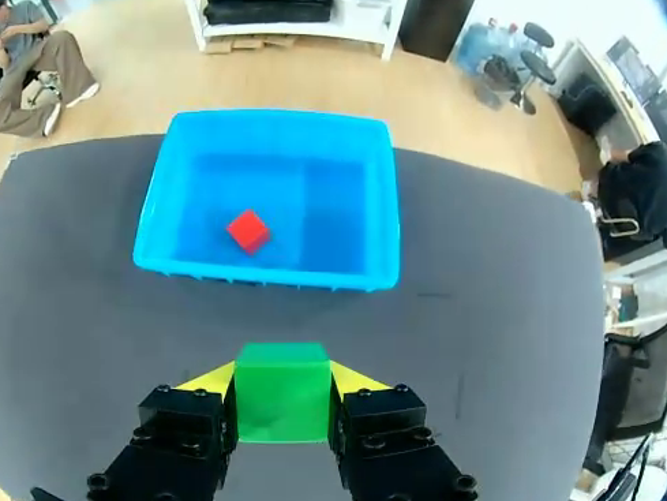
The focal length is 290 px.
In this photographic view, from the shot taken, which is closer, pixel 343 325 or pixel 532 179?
pixel 343 325

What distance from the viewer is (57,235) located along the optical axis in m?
0.26

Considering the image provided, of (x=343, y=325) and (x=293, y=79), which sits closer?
(x=343, y=325)

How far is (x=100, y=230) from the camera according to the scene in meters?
0.27

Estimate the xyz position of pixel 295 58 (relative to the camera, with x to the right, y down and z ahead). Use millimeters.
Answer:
(-173, -1082, 1352)

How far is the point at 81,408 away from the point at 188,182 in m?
0.31

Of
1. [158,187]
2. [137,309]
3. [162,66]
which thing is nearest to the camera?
[158,187]

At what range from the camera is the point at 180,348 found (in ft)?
0.83

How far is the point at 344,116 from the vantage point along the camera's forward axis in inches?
10.63

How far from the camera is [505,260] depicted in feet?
1.11

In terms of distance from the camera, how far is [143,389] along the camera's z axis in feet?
0.76

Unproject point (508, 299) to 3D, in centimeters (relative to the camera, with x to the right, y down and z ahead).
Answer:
(22.9, 6.0, 32.3)

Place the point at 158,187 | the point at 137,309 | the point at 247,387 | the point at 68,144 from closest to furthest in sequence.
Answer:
1. the point at 247,387
2. the point at 158,187
3. the point at 137,309
4. the point at 68,144

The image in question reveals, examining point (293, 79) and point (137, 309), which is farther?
point (293, 79)

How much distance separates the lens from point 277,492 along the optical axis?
0.22 meters

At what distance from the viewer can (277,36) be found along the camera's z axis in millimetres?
1331

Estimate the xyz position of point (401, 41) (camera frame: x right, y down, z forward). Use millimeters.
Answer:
(490, -1332, 1467)

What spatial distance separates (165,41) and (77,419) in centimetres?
214.1

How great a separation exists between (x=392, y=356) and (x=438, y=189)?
21.2 cm

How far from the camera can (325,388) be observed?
97 mm

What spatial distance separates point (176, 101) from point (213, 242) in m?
1.36

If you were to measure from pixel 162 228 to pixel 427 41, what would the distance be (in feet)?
6.16

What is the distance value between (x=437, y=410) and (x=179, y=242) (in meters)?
0.34
